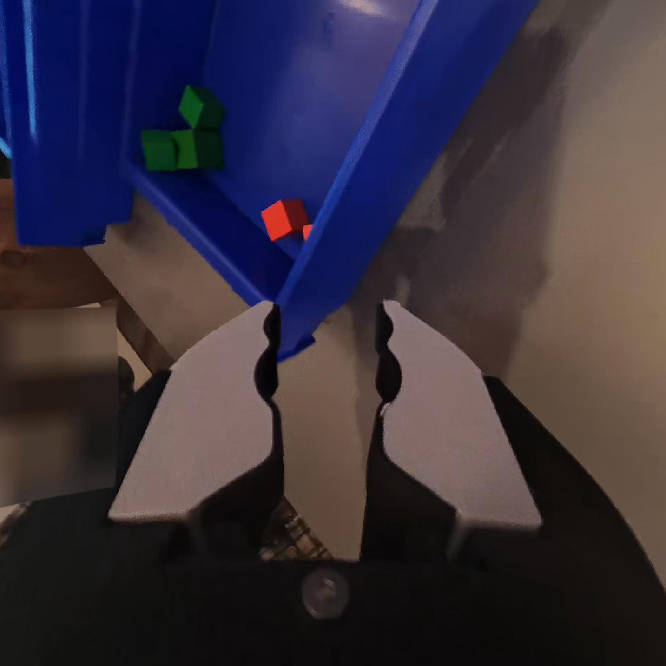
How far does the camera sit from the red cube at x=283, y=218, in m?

0.240

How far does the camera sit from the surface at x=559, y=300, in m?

0.185

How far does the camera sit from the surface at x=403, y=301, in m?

0.235

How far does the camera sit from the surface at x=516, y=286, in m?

0.194

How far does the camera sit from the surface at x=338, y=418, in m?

0.298

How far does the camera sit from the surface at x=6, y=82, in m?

0.233

